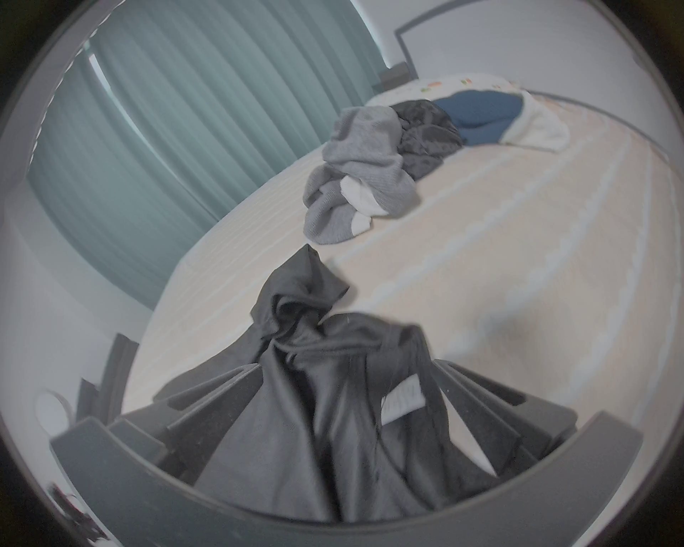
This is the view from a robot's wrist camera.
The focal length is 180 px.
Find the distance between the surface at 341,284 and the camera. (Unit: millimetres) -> 168 millimetres.
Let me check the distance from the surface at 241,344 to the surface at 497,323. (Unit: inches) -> 10.5 inches.
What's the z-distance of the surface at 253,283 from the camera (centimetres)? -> 29.7 centimetres.
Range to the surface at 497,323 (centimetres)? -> 10.6 centimetres.
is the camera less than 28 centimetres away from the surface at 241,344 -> Yes.
